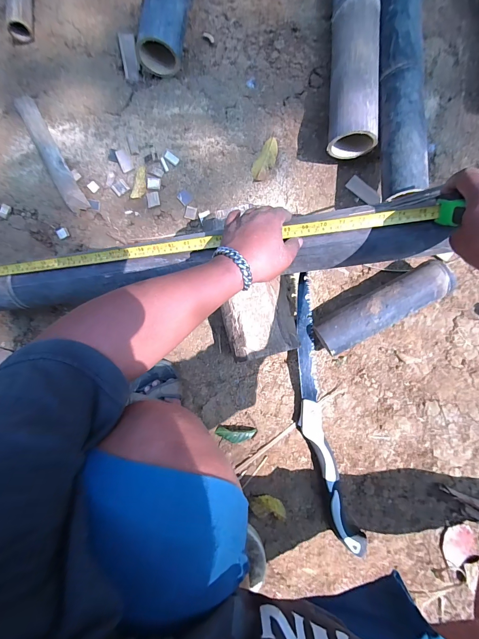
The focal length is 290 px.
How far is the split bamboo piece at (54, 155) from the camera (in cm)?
65.9
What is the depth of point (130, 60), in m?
0.663
